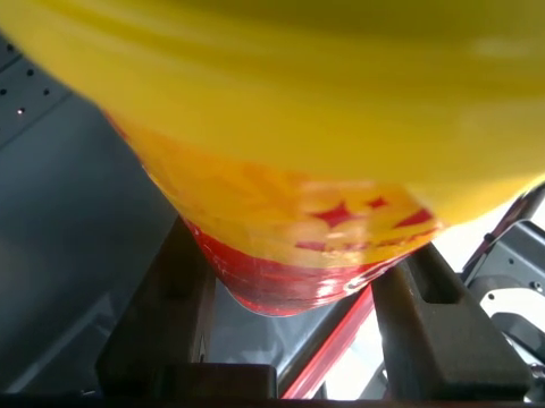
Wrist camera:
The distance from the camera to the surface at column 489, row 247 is 39.5 centimetres.
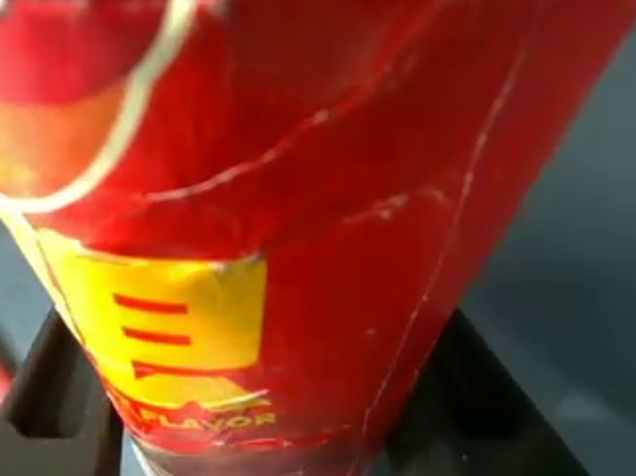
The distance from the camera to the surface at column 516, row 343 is 22.2 centimetres.
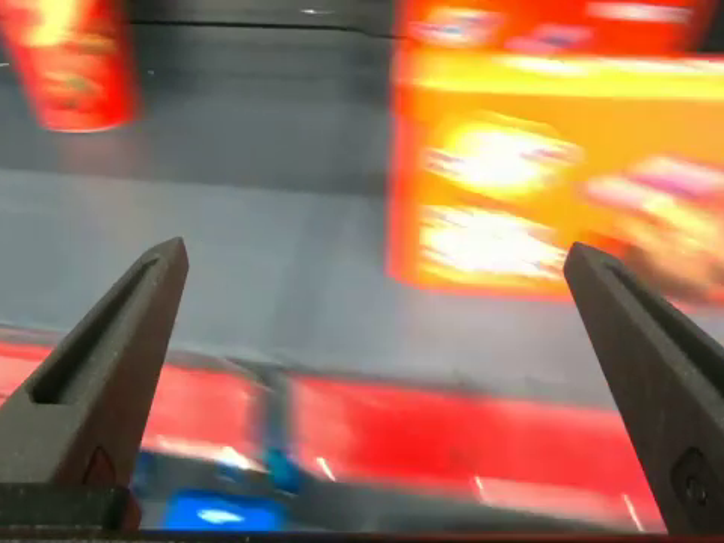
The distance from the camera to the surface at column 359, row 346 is 19.9 centimetres.
